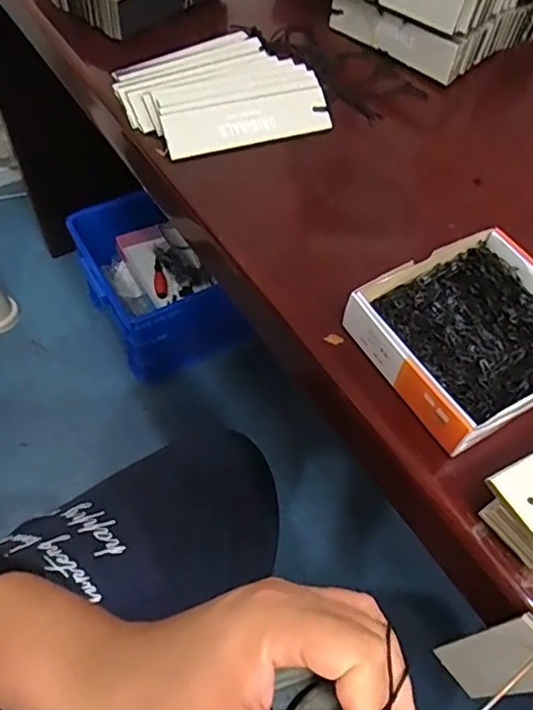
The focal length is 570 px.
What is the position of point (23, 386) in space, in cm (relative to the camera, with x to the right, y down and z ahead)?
(-48.4, 6.2, 113.8)

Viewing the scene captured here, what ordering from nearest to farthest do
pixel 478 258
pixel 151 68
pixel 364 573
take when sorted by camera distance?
pixel 478 258 → pixel 151 68 → pixel 364 573

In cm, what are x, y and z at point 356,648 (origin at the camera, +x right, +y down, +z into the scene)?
(3.1, 10.2, 19.7)

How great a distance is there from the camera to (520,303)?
1.081 ft

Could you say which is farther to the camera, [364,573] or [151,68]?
[364,573]

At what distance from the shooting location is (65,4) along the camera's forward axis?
496mm

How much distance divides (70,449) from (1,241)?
0.544m

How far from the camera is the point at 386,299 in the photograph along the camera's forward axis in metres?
0.329

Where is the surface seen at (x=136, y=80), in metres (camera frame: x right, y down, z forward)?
(-0.099, -0.207, 0.434)

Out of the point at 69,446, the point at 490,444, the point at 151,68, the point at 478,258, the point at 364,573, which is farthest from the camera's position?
the point at 69,446

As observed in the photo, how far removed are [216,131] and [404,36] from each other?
194 mm

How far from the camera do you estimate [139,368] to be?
1137 mm

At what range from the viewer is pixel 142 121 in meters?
0.416

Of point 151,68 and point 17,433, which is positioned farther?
point 17,433

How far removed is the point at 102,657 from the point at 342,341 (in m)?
0.199

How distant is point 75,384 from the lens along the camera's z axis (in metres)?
1.133

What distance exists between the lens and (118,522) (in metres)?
0.477

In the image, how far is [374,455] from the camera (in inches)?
40.02

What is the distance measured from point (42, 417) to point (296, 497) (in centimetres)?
51.2

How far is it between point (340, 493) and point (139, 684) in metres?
0.853

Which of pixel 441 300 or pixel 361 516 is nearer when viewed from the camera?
pixel 441 300

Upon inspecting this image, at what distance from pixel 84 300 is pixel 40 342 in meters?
0.122

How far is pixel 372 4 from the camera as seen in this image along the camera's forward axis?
47.3 centimetres
